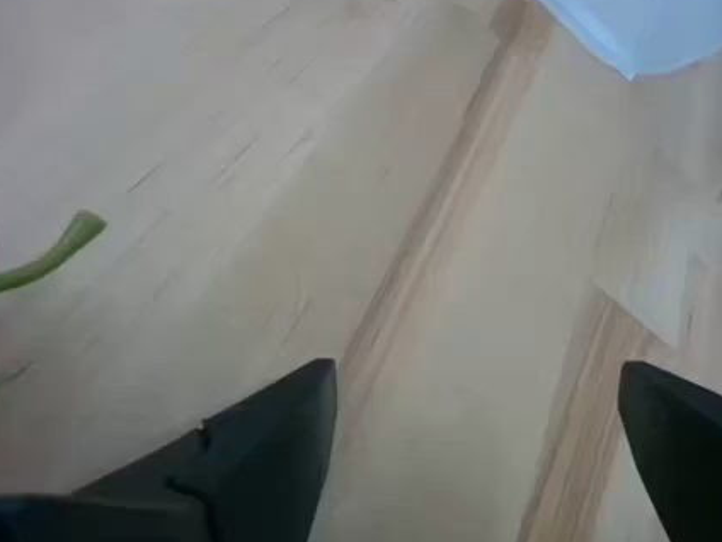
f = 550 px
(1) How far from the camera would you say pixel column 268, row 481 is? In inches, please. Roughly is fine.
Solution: The depth is 3 in.
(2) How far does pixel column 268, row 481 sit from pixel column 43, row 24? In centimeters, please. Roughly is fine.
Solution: Estimated: 12 cm.
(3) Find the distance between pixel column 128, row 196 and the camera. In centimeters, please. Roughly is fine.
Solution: 13 cm, roughly.
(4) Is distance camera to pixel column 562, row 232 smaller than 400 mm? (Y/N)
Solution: Y.
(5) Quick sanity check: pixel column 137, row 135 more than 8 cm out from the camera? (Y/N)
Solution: Y.
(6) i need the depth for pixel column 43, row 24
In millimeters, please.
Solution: Estimated at 134 mm.
